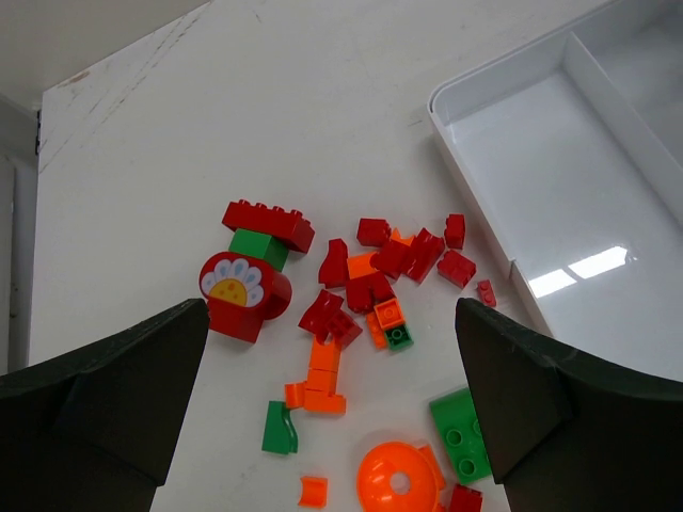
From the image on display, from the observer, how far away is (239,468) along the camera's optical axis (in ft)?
0.934

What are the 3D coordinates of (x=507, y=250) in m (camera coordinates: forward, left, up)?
(0.250, -0.098, 0.007)

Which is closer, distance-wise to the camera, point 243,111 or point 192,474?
point 192,474

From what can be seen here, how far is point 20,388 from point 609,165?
0.314m

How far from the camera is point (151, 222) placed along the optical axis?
1.265 ft

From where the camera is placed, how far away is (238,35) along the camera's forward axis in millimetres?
433

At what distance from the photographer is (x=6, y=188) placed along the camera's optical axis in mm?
542

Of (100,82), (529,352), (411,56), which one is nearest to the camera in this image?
(529,352)

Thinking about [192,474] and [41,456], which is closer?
[41,456]

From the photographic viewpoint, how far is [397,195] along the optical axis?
0.316 m

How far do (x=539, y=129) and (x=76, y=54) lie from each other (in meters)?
0.509

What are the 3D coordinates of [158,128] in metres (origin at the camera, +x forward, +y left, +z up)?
(0.424, 0.190, 0.137)

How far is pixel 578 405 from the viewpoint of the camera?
71 mm

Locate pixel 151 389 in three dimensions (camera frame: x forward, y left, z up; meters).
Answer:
(0.109, 0.051, -0.034)

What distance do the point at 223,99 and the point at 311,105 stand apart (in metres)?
0.098

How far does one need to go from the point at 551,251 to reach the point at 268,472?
23.5 centimetres

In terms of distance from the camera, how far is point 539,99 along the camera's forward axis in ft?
0.981

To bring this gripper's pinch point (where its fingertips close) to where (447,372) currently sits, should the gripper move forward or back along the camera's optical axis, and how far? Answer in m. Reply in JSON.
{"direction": "forward", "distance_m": 0.114}

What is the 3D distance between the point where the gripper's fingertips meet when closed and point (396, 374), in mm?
142

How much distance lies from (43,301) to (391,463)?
360mm

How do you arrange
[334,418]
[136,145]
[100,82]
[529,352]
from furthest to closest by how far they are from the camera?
[100,82] > [136,145] > [334,418] > [529,352]

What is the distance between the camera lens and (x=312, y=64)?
387mm

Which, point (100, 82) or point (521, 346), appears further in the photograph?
point (100, 82)

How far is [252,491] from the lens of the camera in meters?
0.277

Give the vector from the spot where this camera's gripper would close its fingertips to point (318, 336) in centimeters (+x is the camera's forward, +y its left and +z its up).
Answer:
(13.4, 1.2, -3.4)

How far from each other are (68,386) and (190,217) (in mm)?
314

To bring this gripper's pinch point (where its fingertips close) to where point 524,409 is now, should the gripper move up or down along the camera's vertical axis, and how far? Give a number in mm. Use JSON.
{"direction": "down", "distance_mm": 17}
